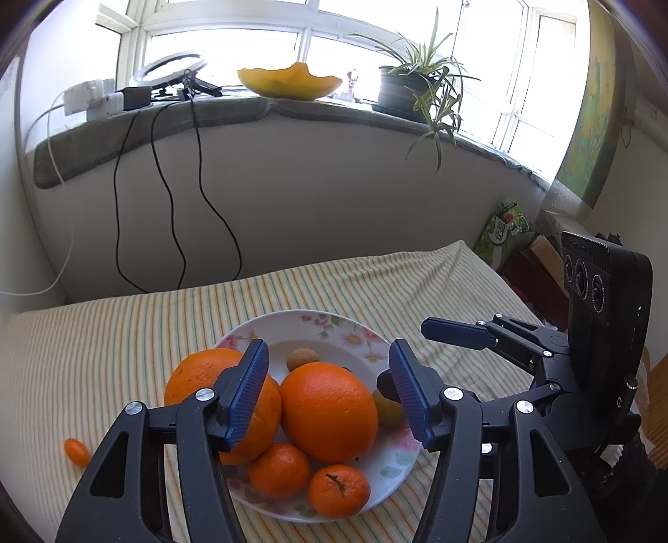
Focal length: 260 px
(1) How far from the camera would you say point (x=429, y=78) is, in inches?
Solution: The camera is 13.5 inches from point (x=429, y=78).
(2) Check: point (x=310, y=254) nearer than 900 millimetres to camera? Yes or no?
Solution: yes
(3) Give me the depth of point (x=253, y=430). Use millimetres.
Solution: It's 113 millimetres away.
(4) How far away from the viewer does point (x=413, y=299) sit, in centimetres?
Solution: Estimated at 32.0 centimetres.
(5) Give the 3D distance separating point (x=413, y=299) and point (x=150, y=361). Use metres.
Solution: Just about 0.312 metres.
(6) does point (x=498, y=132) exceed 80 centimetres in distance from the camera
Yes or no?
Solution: yes
